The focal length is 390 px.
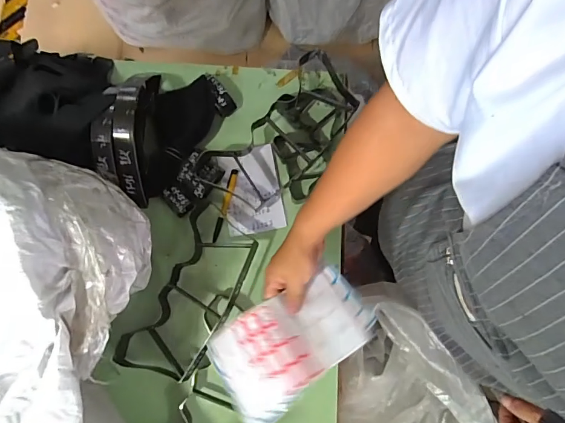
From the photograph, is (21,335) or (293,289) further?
(293,289)

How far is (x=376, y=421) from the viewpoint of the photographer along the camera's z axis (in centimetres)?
70.2

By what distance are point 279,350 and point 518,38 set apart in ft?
1.464

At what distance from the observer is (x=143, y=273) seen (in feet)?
2.092

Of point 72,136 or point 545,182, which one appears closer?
point 545,182

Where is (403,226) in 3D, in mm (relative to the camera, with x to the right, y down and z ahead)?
(173, 21, 563)

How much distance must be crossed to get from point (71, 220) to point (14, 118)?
270 mm

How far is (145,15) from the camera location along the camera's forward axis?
131.0 centimetres

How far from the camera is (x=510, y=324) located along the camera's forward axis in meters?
0.253

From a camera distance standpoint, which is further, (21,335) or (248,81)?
(248,81)

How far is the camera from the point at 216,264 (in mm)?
683

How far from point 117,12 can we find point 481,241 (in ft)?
4.628

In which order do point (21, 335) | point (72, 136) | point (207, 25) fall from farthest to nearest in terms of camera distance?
point (207, 25) → point (72, 136) → point (21, 335)

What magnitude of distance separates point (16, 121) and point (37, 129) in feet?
0.094

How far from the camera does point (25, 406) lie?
439mm

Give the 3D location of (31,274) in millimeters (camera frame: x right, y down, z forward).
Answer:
(-262, 65, 411)

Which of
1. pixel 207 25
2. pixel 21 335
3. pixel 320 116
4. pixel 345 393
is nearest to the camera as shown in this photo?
pixel 21 335

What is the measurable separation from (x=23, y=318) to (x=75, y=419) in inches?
5.26

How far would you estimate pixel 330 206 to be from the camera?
0.497 meters

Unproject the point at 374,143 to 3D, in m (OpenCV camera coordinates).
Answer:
(0.101, -0.075, 0.432)

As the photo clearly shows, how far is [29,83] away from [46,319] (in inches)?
14.56

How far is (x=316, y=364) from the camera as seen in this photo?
0.525m

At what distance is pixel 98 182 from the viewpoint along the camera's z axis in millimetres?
534
